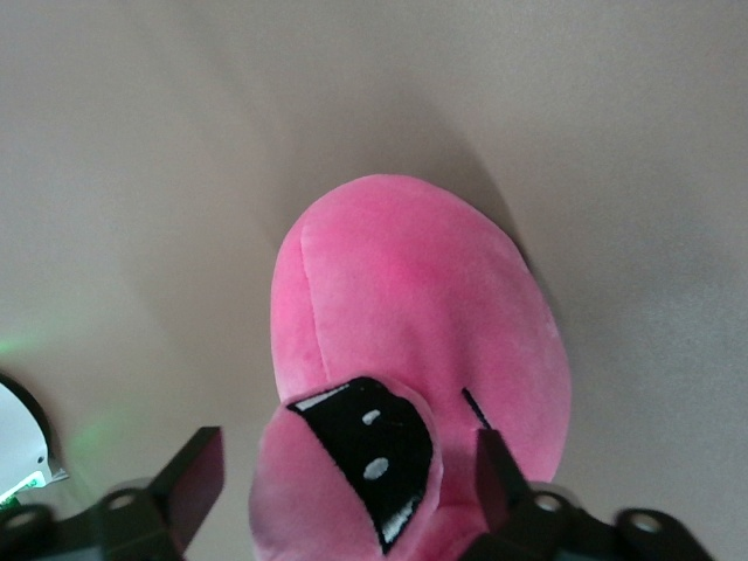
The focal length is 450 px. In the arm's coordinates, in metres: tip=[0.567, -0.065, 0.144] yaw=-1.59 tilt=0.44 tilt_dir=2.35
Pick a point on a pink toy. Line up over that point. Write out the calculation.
Pink toy: pixel (411, 314)
Where the gripper would land: (433, 294)
Gap right in the image ≈ 0.016 m (as if seen from straight overhead; perspective puts the point's pixel left of the landing spot)
Gap up in the image ≈ 0.046 m (as if seen from straight overhead; perspective puts the point's pixel below the landing spot)
Image right, in the arm's axes = (cos(yaw), sin(yaw)) = (cos(-1.59), sin(-1.59)) = (-0.019, -1.000)
Image up, in the arm's axes = (-sin(yaw), cos(yaw)) = (1.000, -0.019)
Move = gap right * image right + gap up * image up = 0.016 * (-0.019, -1.000) + 0.046 * (1.000, -0.019) = (0.046, -0.017) m
Goal = tip + move = (0.567, -0.065) + (0.046, -0.017) = (0.613, -0.082) m
Distance to move = sqrt(0.046^2 + (-0.017)^2) = 0.049 m
Lined up before moving (within 0.02 m)? 0.049 >= 0.02, so no
